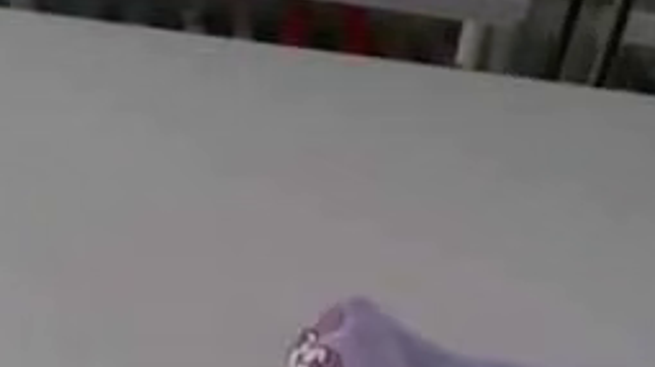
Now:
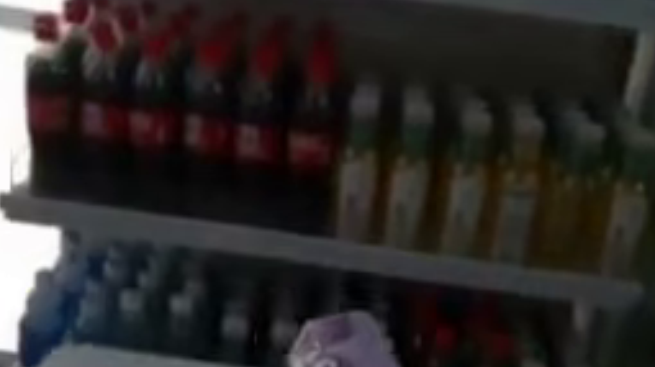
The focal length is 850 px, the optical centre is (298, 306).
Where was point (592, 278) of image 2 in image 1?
out of view
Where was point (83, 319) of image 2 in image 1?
out of view
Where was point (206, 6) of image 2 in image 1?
out of view
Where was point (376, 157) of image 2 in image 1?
out of view
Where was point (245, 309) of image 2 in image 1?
hidden
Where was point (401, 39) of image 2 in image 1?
out of view
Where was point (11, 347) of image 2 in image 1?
out of view
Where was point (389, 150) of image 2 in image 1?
out of view
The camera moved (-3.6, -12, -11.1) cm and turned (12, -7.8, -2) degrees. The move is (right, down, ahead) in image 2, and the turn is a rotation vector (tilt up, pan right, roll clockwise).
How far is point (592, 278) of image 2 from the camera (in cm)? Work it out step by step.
Same point in image 1: out of view, so can't triangulate
Depth ≈ 114.9 cm
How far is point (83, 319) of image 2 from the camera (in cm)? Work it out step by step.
Same point in image 1: out of view, so can't triangulate
Depth ≈ 127.3 cm
